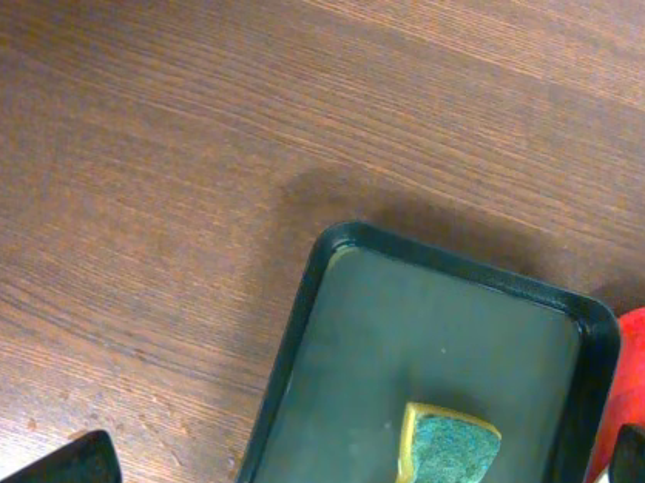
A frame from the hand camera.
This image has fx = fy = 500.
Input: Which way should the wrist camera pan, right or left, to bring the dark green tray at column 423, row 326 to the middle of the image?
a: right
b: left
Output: a
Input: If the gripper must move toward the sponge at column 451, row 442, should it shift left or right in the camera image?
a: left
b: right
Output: b
